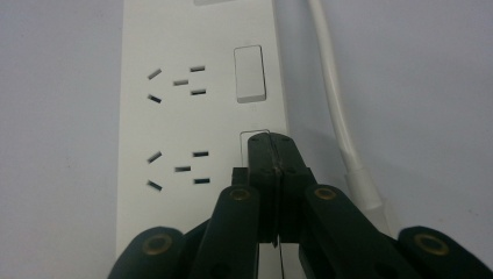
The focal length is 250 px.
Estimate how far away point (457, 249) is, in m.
0.054
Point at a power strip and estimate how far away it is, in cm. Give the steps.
Position in the image: (202, 97)
Opposite edges: (120, 125), (286, 129)
Apparent span = √((286 - 120)² + (129 - 125)²) = 166 px
Real span ≈ 8.5 cm
Distance = focal length · real span / apparent span = 250 · 8.5 / 166 = 12.8 cm
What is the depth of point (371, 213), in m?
0.096
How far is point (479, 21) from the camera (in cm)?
13.7
